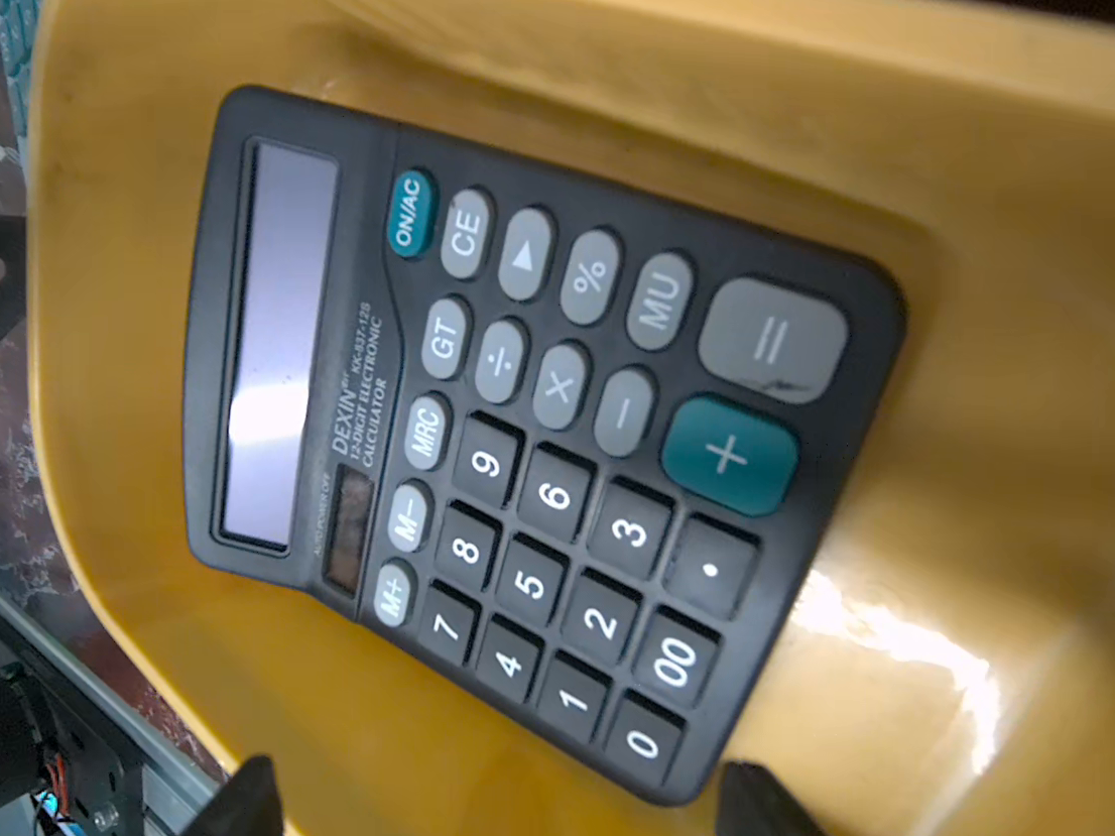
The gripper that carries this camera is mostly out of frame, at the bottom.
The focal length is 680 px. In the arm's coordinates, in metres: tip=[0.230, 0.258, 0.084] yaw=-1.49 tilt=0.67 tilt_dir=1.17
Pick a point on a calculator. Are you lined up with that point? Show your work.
Calculator: at (534, 385)
Spot straight below the gripper: (654, 635)
Gap right in the image ≈ -0.025 m
Gap up in the image ≈ 0.047 m
Image right, in the arm's axes = (cos(yaw), sin(yaw)) = (cos(-1.49), sin(-1.49)) = (0.081, -0.997)
Image up, in the arm's axes = (-sin(yaw), cos(yaw)) = (0.997, 0.081)
Move = gap right × image right + gap up × image up = -0.025 × (0.081, -0.997) + 0.047 × (0.997, 0.081) = (0.045, 0.029) m
New position = tip + move = (0.230, 0.258) + (0.045, 0.029) = (0.275, 0.287) m
Length of the move = √(0.045² + 0.029²) = 0.054 m
Lined up (within 0.02 m)? 0.054 ≥ 0.02, so no
